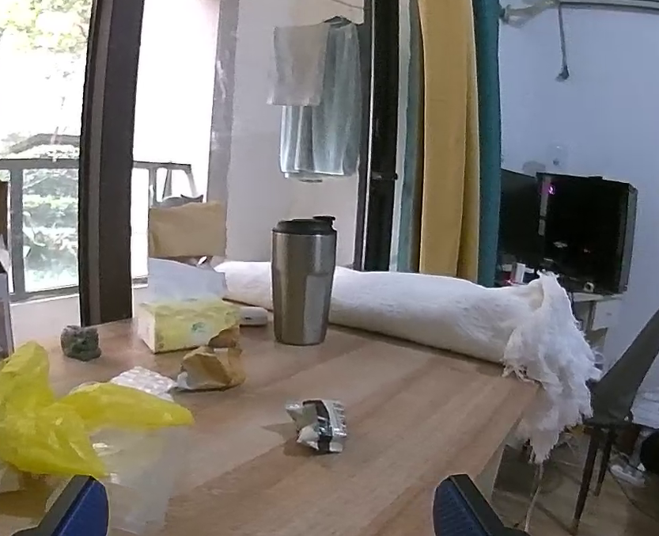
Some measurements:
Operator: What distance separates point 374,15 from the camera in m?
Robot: Approx. 1.30 m
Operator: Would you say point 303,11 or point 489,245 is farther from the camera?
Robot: Point 303,11
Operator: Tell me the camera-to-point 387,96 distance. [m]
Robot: Approx. 1.35 m
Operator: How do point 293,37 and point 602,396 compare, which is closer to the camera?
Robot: Point 602,396
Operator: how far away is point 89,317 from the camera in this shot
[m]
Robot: Approx. 0.74 m
